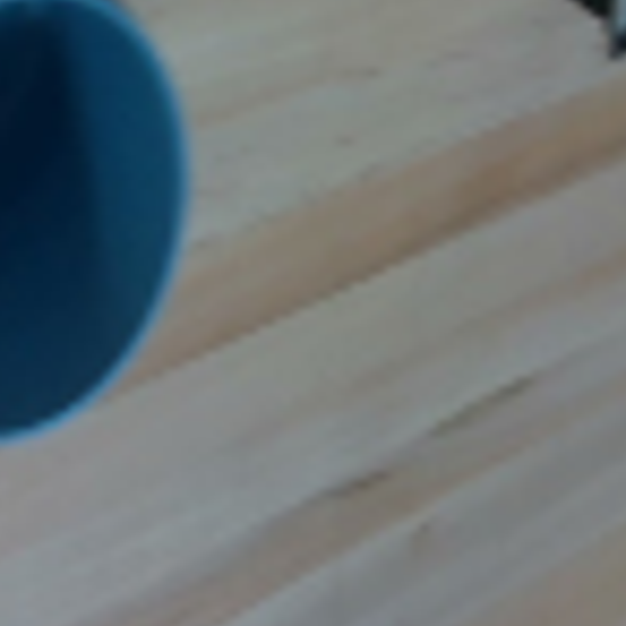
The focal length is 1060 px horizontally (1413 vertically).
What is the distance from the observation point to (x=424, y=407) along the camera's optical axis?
1.592ft

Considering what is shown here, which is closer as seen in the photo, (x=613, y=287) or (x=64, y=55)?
(x=64, y=55)

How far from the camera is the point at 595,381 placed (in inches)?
21.93

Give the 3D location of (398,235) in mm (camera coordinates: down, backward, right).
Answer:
(-24, -436, 35)

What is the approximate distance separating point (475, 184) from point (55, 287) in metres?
0.223

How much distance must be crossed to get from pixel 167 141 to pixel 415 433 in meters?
0.259

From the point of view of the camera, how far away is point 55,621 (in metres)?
0.408

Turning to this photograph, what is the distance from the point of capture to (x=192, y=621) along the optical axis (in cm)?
45.2

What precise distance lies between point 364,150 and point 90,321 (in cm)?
16.8

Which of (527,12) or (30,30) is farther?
(527,12)

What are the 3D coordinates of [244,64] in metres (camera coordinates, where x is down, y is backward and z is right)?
(-0.064, -0.363, -0.024)

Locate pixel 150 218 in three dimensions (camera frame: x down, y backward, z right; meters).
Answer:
(-0.018, -0.266, -0.041)

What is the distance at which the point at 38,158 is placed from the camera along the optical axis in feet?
0.993

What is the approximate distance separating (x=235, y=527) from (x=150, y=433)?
6.4 cm

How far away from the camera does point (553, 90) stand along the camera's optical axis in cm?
45.3

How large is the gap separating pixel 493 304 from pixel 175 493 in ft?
0.532

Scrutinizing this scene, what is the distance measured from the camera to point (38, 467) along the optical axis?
37.8cm

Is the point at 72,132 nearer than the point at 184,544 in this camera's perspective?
Yes

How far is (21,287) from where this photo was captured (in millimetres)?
278

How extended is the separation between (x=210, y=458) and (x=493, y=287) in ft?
0.478

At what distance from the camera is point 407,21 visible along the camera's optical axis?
396 millimetres
